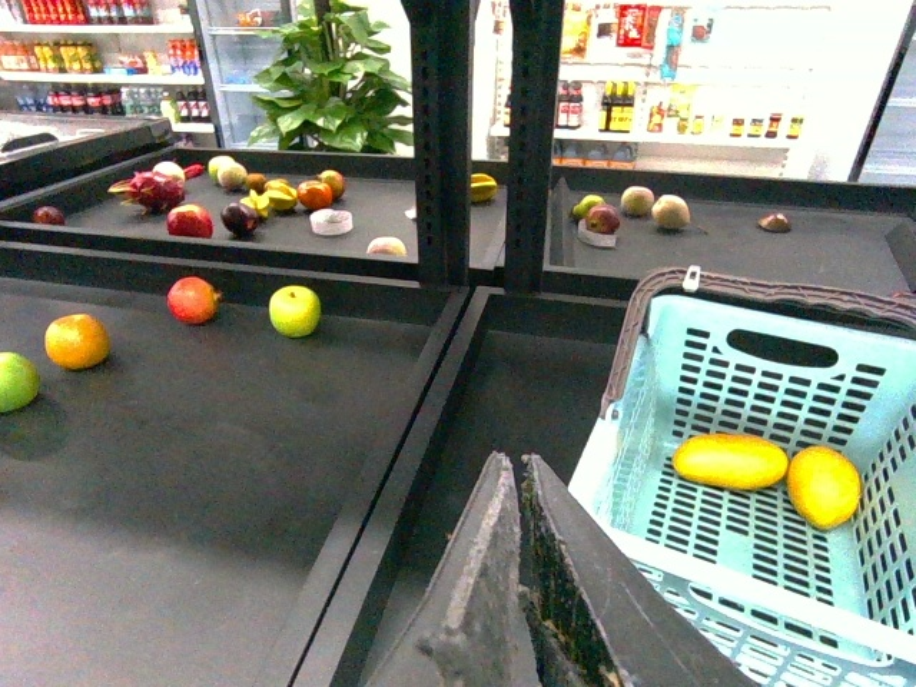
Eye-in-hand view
open gripper how much for the long mango at (730,461)?
5.8cm
Figure out the length of the long mango at (730,461).
11.8cm
